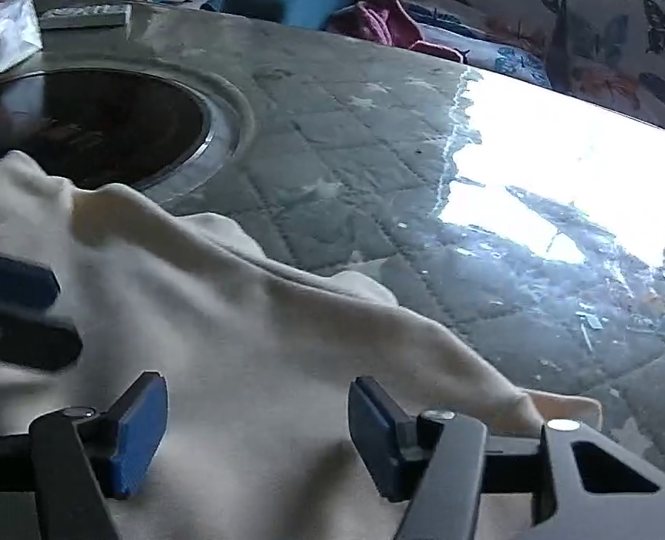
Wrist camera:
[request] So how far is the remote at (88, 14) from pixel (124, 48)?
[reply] Around 10.5 centimeters.
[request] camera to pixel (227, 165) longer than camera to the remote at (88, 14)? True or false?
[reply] False.
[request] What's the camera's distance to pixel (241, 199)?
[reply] Around 30.9 centimeters.
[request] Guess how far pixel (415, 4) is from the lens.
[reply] Around 161.2 centimeters.
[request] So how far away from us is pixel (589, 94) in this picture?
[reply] Around 156.5 centimeters.
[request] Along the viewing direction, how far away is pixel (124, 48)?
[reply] Around 49.8 centimeters.
